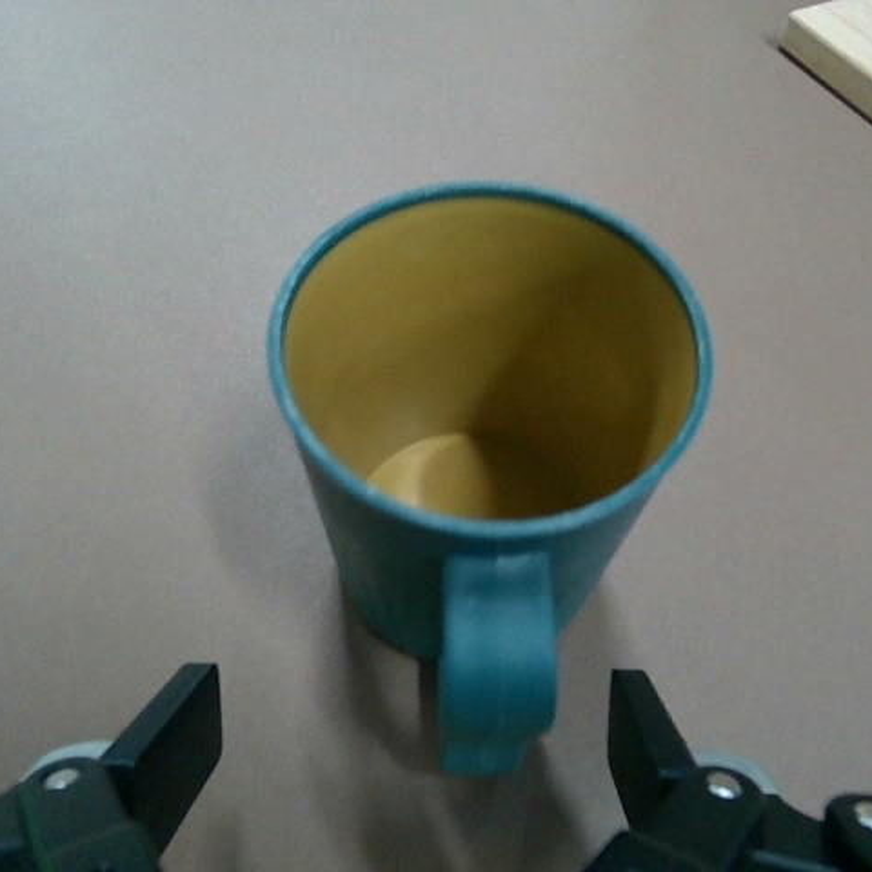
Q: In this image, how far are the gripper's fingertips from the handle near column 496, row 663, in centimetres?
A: 6.3 cm
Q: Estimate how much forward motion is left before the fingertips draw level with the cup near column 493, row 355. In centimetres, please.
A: 3.6 cm
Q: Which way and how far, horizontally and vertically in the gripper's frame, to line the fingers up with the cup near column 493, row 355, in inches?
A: 0.8 in right / 3.3 in up
